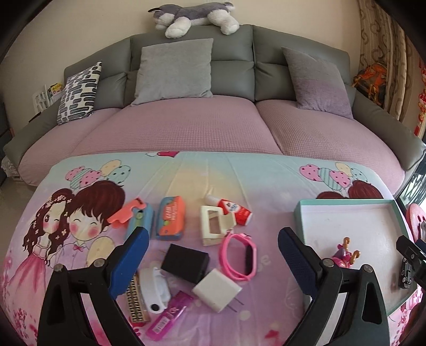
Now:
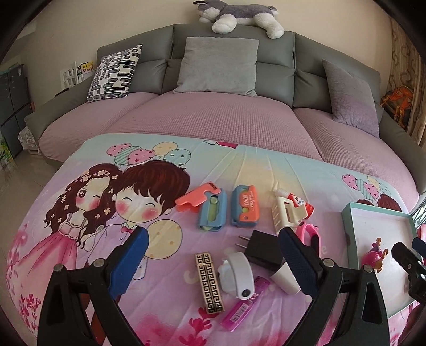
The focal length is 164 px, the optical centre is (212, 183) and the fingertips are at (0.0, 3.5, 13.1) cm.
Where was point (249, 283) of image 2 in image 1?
[156, 298]
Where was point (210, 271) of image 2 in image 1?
[132, 284]
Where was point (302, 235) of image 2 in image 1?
[224, 247]
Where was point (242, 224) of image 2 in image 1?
[165, 237]
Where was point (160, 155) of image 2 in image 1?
[105, 175]
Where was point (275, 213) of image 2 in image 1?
[201, 223]
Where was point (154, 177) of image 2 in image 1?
[97, 197]
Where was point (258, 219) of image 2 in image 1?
[182, 231]
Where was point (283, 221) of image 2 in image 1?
[203, 232]
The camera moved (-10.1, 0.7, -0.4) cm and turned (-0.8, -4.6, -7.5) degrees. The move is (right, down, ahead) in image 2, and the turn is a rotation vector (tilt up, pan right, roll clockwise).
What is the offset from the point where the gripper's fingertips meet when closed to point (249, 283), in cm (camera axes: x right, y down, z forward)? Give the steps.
Same point in image 1: (156, 298)
Lens distortion: too large to triangulate
Depth ≈ 14.2 cm
Right of the camera ≈ 3.8 cm
Down from the camera ≈ 10.2 cm
Offset = (right, down, depth) - fingertips = (3.8, 10.2, 14.2) - (0.0, 3.5, 13.1) = (3.8, 6.7, 1.1) cm
Is that point where the fingertips would close? no
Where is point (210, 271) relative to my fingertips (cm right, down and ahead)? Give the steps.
Same point in image 1: (132, 284)
Lens distortion: too large to triangulate
Depth ≈ 17.5 cm
Right of the camera ≈ -0.3 cm
Down from the camera ≈ 10.5 cm
Offset = (right, down, depth) - fingertips = (-0.3, 10.5, 17.5) - (0.0, 3.5, 13.1) = (-0.3, 7.0, 4.4) cm
Is that point where the fingertips would close? no
